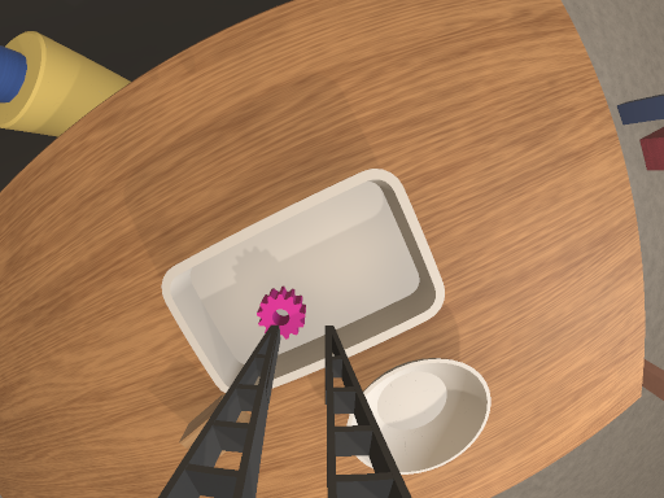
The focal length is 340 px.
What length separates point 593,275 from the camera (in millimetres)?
242

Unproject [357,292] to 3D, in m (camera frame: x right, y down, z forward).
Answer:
(0.017, 0.030, 0.231)

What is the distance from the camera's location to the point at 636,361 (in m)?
0.263

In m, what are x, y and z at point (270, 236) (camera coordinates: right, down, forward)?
(-0.041, -0.008, 0.223)

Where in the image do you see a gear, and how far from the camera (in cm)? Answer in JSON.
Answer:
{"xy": [282, 304], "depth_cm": 21.1}

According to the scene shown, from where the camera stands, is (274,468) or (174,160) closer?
(174,160)

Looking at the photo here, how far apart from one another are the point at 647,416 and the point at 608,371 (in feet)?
8.210

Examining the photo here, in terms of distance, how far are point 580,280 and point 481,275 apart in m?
0.105

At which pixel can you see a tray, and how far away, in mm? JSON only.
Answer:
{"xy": [323, 266], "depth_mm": 227}

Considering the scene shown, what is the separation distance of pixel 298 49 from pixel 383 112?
7.3 centimetres

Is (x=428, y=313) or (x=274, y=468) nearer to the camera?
(x=428, y=313)

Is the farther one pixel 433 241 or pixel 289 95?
pixel 433 241

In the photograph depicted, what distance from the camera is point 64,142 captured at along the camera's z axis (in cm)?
20.6

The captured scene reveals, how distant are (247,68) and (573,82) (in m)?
0.263

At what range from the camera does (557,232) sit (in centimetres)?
23.3

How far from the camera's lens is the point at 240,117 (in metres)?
0.211

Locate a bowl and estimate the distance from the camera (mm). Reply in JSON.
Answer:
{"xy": [428, 411], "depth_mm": 250}

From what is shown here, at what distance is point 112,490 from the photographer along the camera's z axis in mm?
266

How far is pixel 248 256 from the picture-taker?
0.735 feet

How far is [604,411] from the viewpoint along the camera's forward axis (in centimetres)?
27.2
